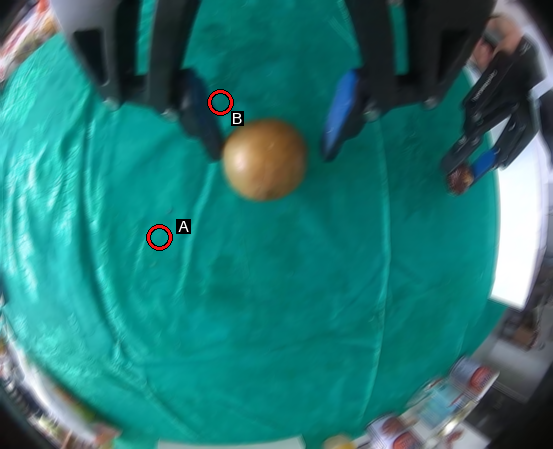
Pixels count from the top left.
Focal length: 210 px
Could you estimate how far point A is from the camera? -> Point A sits about 128 mm away.
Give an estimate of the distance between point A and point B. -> I get 102 mm.
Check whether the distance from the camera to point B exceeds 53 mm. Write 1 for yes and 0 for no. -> 1
